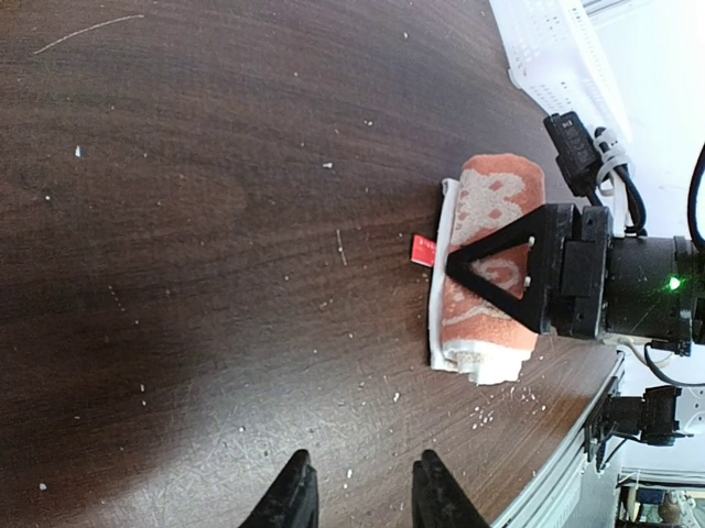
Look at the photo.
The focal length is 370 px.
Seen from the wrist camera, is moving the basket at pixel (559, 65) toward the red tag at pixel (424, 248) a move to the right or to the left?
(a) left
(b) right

a

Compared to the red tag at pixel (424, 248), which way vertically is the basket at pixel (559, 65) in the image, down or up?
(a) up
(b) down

a

